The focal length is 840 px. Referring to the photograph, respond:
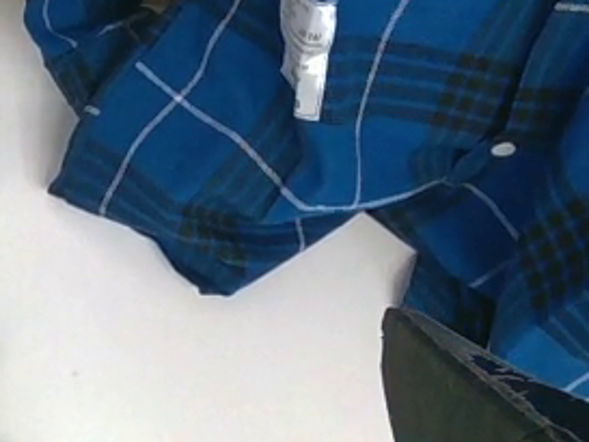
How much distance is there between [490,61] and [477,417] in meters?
0.26

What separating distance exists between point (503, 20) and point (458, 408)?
24.4 centimetres

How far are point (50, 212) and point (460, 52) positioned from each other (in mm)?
221

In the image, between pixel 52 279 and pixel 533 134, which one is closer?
pixel 533 134

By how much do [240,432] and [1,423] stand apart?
0.385ft

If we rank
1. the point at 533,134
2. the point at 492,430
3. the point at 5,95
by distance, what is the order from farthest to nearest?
1. the point at 5,95
2. the point at 533,134
3. the point at 492,430

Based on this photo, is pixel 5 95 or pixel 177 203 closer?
pixel 177 203

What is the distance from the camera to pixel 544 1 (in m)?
0.33

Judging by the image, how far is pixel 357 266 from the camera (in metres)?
0.47

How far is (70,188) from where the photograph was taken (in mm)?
420

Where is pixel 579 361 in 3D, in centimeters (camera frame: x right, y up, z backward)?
(12.9, -6.4, -40.9)

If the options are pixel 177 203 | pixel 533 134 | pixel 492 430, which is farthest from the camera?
pixel 177 203

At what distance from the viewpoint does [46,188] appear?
0.43 meters

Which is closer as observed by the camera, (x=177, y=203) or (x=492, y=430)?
(x=492, y=430)

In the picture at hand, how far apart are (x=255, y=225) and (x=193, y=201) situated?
0.03 meters

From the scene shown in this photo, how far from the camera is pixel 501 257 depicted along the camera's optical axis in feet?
1.44

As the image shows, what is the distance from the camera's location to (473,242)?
443mm

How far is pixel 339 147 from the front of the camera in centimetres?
35.8

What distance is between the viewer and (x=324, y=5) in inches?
12.11

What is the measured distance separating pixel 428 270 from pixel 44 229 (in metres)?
0.21

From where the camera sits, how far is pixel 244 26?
13.90 inches

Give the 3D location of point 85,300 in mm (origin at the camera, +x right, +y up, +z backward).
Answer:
(-107, -41, -419)

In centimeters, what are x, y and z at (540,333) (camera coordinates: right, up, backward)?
(10.9, -5.1, -40.1)
